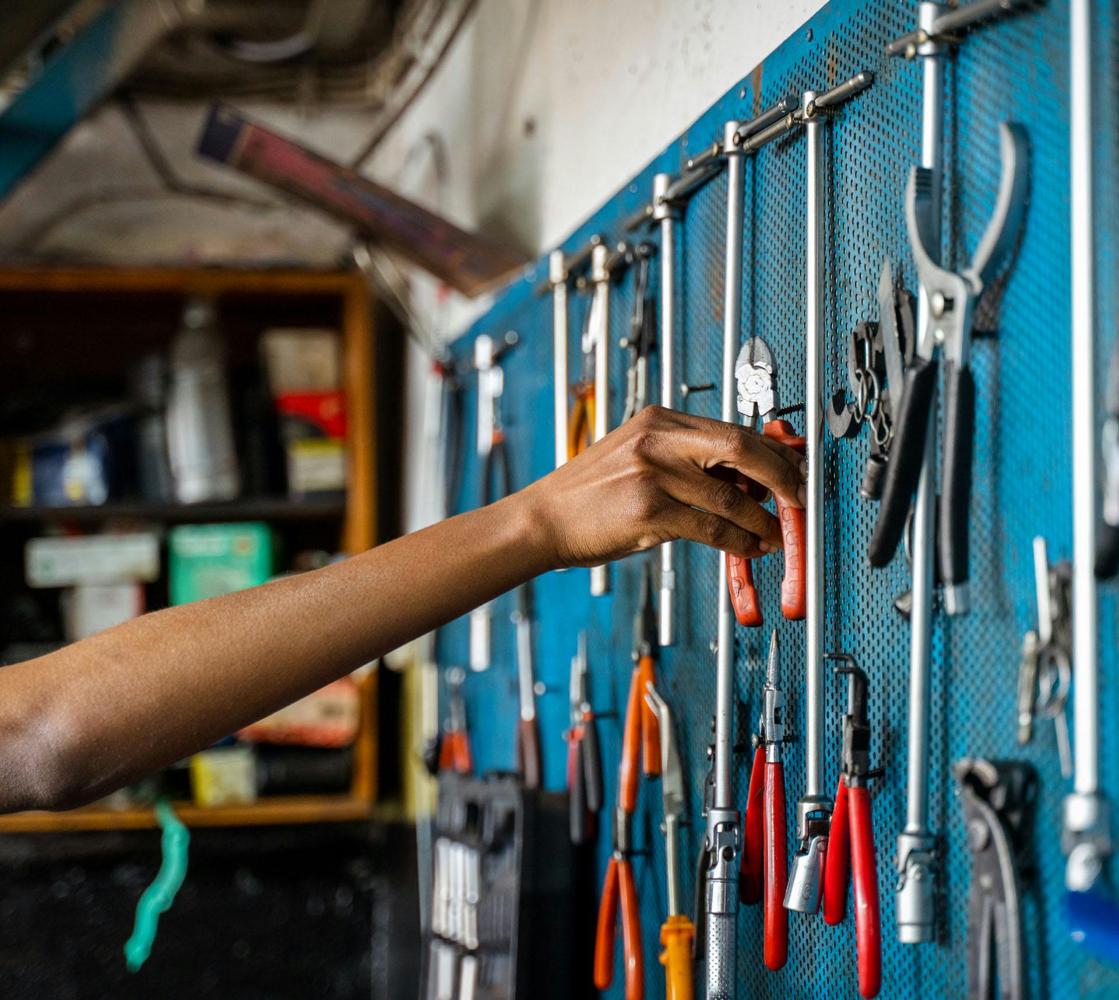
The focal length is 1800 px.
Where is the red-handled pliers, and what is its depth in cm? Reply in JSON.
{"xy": [769, 820], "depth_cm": 113.3}
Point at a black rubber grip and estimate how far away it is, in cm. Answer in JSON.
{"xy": [957, 473], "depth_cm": 94.9}
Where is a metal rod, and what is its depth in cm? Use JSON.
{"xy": [812, 449], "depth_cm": 108.1}
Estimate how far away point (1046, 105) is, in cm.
92.2
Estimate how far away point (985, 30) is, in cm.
96.0
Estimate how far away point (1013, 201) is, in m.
0.93
